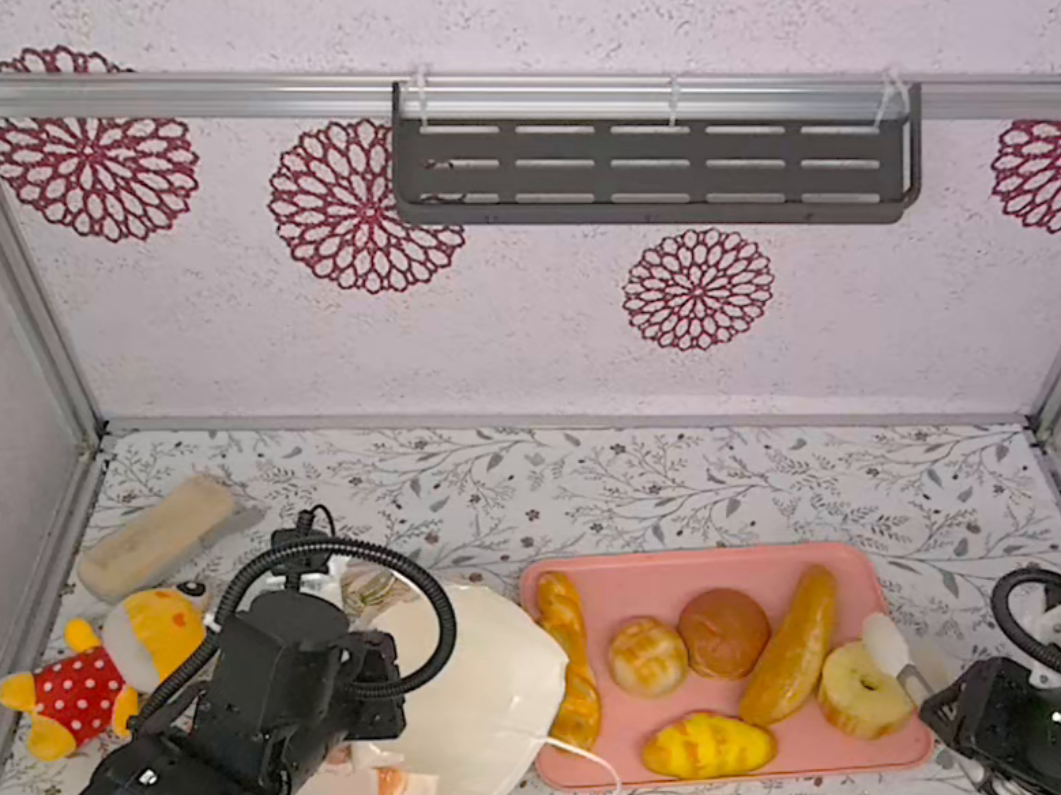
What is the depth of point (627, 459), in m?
1.211
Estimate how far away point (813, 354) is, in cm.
122.6
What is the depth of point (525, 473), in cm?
119.7
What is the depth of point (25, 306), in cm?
110.7
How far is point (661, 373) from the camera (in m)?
1.245
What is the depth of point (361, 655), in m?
0.663
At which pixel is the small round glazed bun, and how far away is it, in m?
(646, 656), 0.982 m
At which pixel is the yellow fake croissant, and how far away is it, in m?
(692, 743), 0.929 m
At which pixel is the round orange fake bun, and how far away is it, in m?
(725, 633), 0.990 m
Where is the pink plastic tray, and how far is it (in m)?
(619, 590), 1.087 m
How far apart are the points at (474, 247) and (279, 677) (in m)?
0.682
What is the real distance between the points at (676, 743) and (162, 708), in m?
0.511
